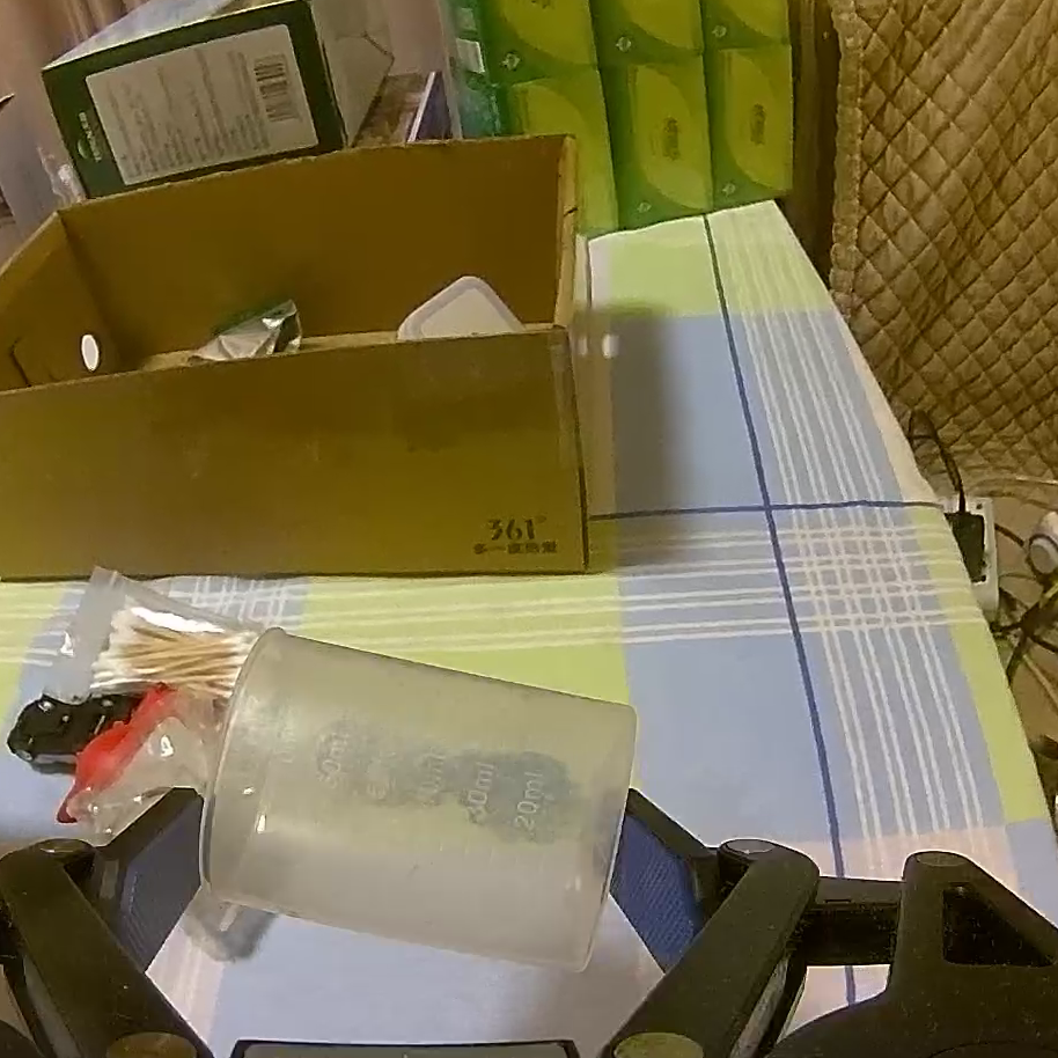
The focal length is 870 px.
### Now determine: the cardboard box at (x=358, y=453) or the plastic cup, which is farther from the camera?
The cardboard box.

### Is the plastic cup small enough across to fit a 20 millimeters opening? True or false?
False.

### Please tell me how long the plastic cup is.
62 millimeters.

